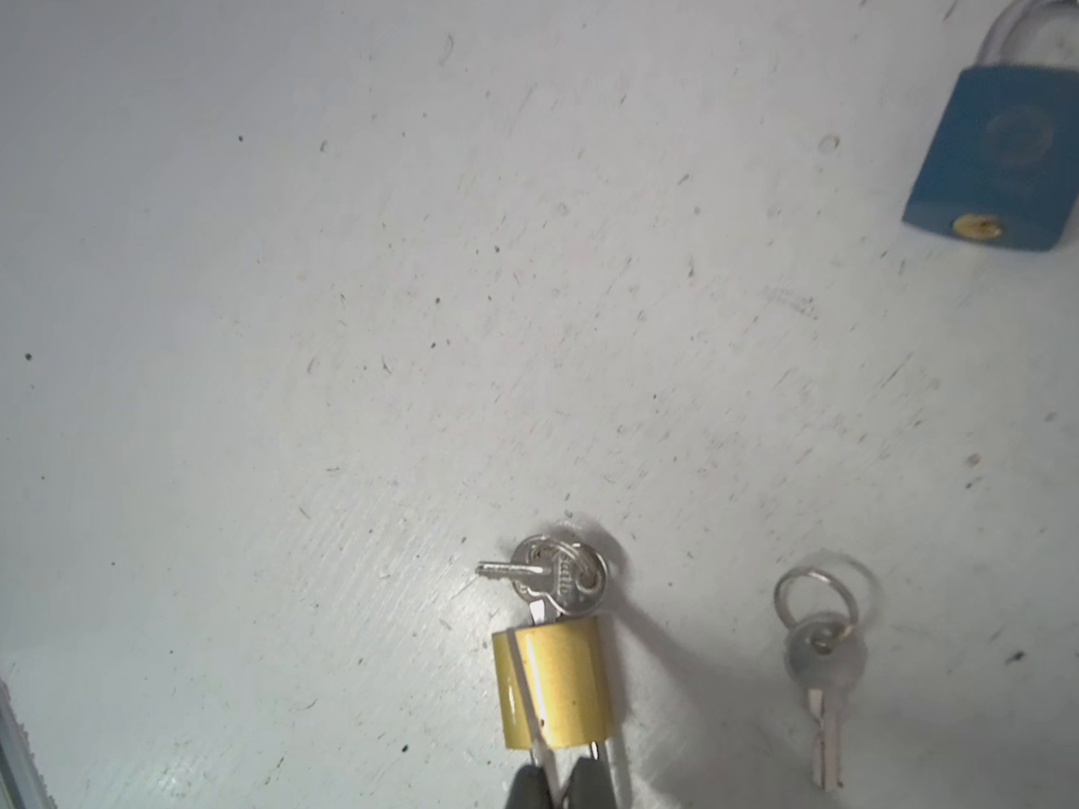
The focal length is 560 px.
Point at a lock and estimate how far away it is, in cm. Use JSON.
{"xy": [560, 648], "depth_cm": 12.2}
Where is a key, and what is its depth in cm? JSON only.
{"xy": [826, 655], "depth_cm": 11.0}
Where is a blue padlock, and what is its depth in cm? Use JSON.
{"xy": [1024, 121], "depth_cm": 9.8}
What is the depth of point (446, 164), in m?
0.161
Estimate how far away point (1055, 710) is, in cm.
9.6
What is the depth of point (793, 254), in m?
0.120
